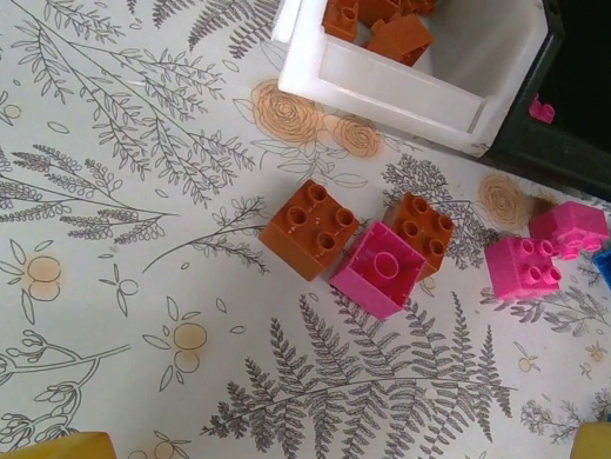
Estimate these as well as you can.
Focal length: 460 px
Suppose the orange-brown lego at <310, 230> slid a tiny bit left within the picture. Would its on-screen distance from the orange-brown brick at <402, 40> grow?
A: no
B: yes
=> B
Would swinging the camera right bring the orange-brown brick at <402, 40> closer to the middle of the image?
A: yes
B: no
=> A
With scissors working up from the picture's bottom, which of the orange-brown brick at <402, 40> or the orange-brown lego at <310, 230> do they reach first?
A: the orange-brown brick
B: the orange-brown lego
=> B
